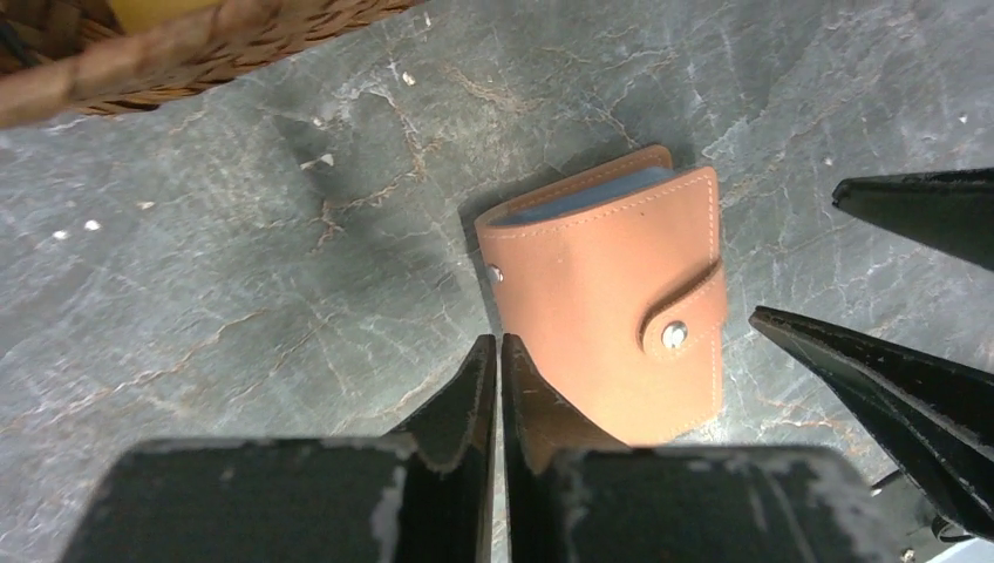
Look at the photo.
| end effector lateral offset to the card holder near (605, 270) | 1.3 inches right |
| end effector to the card holder near (605, 270) axial | 0.7 inches |
